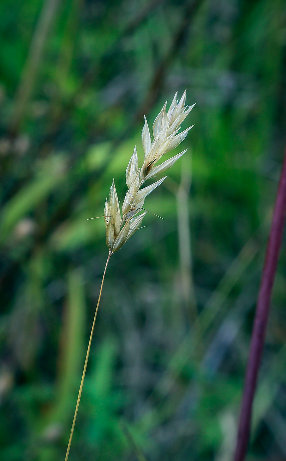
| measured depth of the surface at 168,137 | 10.1 cm |
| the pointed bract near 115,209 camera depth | 10.5 cm |
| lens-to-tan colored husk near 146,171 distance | 10.0 cm |
